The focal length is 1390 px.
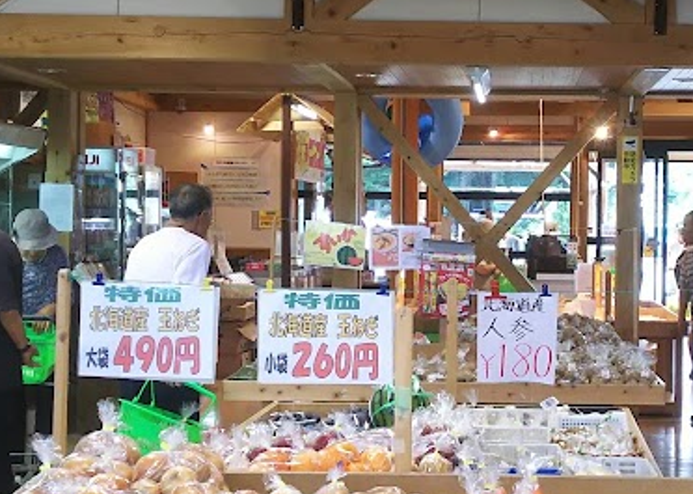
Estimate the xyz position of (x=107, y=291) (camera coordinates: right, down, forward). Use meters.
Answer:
(-0.71, 0.13, 4.14)

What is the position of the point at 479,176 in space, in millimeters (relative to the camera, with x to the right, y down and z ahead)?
(1864, -989, 19509)

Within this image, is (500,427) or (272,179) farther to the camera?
(272,179)

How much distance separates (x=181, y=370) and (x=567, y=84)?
6796 millimetres

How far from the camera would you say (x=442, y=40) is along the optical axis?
8282 millimetres

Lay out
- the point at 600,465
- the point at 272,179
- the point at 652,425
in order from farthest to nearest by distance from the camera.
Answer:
the point at 272,179 > the point at 652,425 > the point at 600,465

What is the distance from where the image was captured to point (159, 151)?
17.5m

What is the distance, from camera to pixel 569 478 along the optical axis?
12.6 ft

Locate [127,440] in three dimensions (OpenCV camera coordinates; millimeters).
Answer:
(-630, 558, 3988)

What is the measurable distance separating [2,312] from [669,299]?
53.4 feet

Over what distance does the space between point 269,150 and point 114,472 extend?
13733mm

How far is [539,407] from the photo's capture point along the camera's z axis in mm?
6365

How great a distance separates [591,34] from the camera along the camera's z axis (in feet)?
27.2

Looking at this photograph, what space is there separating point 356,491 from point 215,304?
714 mm

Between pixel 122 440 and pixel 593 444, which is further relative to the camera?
pixel 593 444

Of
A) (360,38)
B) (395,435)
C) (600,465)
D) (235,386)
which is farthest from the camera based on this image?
(360,38)

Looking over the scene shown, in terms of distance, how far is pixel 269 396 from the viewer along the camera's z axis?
6.05 metres

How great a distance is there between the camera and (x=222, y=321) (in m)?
9.22

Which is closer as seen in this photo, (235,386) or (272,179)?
(235,386)

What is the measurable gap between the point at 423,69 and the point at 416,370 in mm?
2507

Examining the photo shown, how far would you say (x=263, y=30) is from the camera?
825 cm

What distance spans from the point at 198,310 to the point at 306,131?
11099mm

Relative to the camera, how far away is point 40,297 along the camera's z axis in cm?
872
